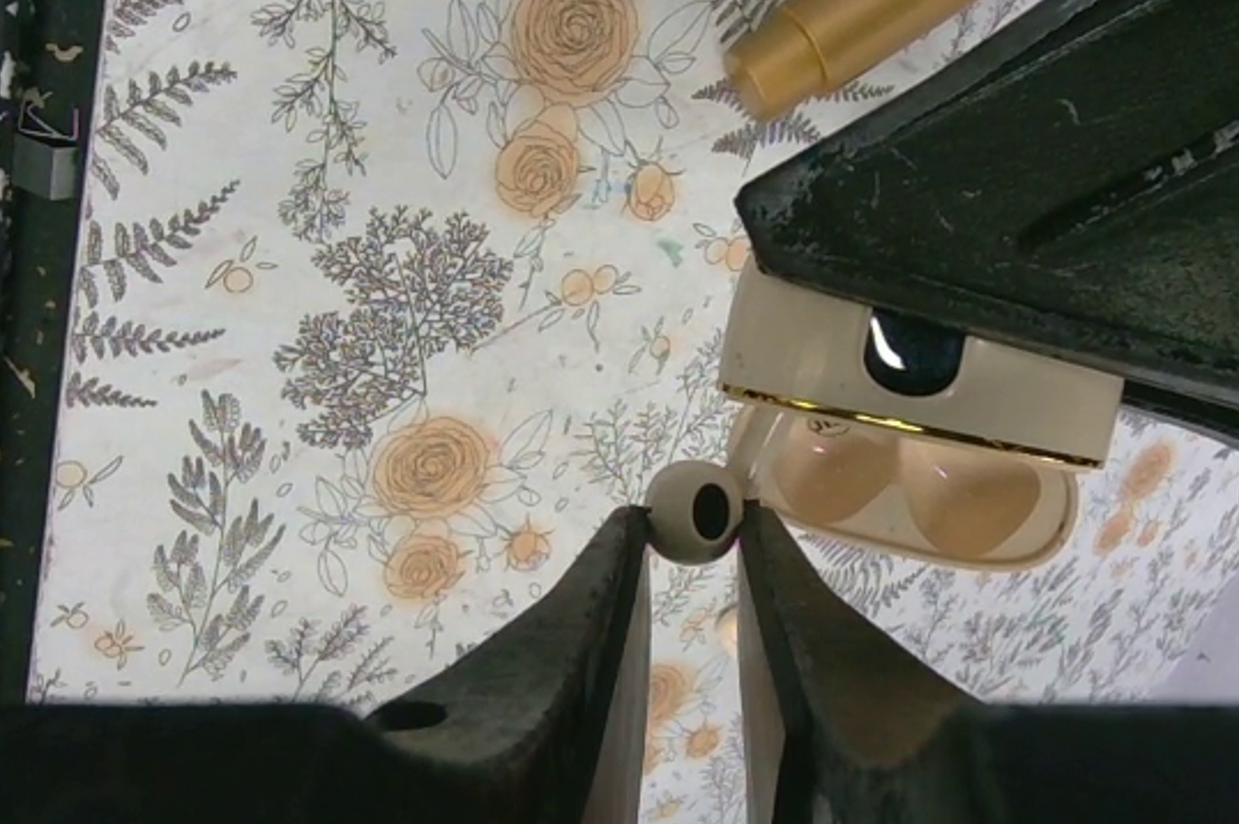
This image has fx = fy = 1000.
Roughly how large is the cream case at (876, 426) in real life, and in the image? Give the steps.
True size ≈ 5.6 cm
Edge pixels: (721, 378), (1075, 487)
Size in the image = sqrt((1075 - 721)^2 + (487 - 378)^2) = 370 px
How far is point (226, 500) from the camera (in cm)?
30.3
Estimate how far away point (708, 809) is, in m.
0.52
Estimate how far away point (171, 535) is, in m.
0.30
